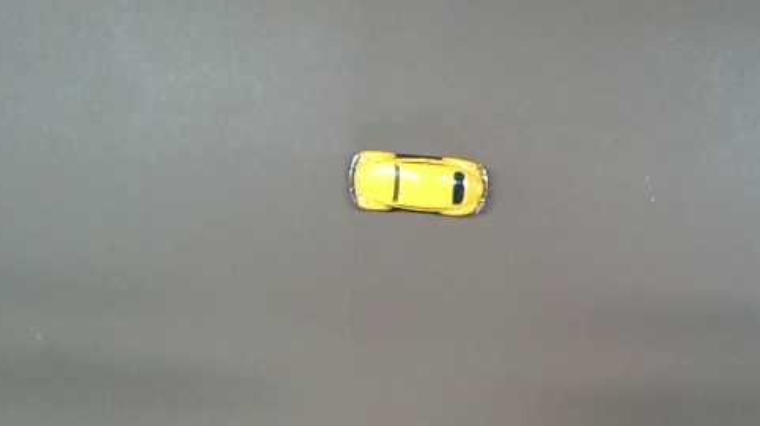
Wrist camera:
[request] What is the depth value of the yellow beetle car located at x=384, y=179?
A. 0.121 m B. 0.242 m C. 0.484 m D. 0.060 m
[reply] C.
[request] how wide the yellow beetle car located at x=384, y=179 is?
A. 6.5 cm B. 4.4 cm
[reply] B.
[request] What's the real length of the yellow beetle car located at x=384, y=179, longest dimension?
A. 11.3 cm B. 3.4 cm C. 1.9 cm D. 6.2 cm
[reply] A.
